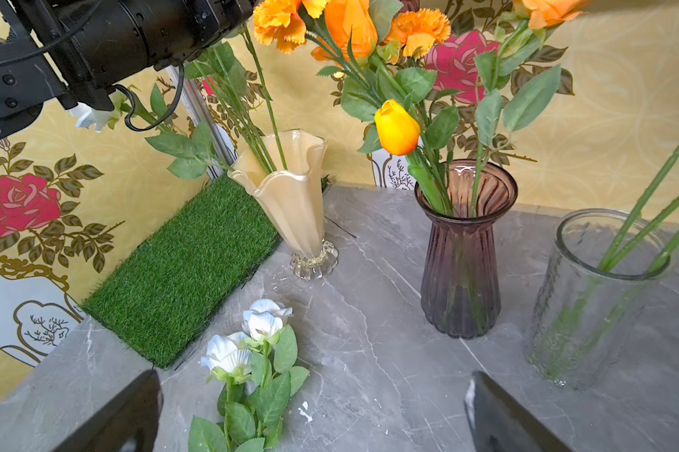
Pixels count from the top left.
Question: Between saying the purple vase located at x=458, y=292 is on the photo's right and saying it is on the photo's left, which is accurate, the second or the first?
Answer: the first

Question: Should a planner that only sees the right half of the picture be able to grasp the purple vase located at x=458, y=292?
Answer: yes

Question: With a gradient filter shading the upper part of the frame, which of the cream-amber vase located at x=286, y=192 or the purple vase located at x=458, y=292 receives heavier shading?
Answer: the cream-amber vase

